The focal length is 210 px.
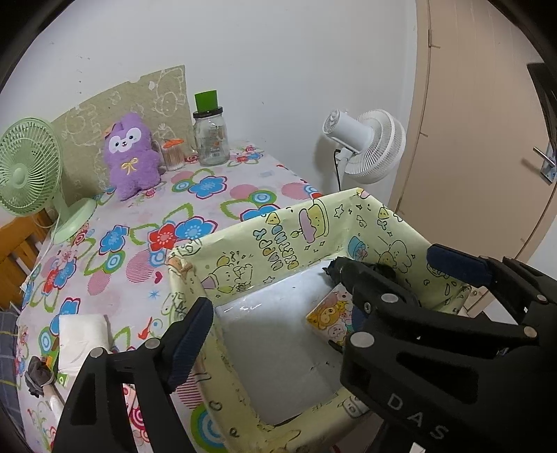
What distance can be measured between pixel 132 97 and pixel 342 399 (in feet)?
2.25

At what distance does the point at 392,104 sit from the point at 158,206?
1063 mm

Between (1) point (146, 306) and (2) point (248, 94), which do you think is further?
(2) point (248, 94)

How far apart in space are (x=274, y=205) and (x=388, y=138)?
1.546 ft

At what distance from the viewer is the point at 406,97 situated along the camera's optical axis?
77.5 cm

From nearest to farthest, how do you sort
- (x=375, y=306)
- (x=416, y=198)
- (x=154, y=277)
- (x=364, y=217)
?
(x=375, y=306) → (x=364, y=217) → (x=154, y=277) → (x=416, y=198)

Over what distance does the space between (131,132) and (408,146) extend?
1.22 meters

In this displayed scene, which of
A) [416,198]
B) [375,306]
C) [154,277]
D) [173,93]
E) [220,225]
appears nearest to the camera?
[375,306]

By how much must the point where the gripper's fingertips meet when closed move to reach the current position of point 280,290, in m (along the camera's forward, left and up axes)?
(0.097, 0.000, -0.016)

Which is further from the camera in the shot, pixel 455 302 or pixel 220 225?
pixel 220 225

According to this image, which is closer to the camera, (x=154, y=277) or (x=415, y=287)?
(x=415, y=287)

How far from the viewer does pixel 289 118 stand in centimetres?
63.9

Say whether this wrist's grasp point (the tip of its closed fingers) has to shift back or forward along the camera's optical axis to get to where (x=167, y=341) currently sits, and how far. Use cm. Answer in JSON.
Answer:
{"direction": "back", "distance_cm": 5.6}

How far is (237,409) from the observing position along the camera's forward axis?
89 millimetres

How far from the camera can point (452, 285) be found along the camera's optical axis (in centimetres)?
13.2

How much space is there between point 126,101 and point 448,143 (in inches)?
49.11

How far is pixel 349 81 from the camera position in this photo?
623mm

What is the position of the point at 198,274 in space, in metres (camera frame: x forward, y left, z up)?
(0.169, 0.069, -0.026)

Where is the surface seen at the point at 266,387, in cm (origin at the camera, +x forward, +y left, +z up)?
(15.7, 1.3, -12.6)

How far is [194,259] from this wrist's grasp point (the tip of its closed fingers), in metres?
0.08

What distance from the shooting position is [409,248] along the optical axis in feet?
0.54

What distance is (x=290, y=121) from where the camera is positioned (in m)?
0.65

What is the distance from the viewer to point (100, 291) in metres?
0.23

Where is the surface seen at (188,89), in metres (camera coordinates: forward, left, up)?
(0.431, 0.253, 0.421)

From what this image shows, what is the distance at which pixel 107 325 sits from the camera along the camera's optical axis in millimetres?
192

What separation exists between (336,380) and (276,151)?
0.70m

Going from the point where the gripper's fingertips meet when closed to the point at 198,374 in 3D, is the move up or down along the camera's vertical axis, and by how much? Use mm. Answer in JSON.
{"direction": "down", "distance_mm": 31}
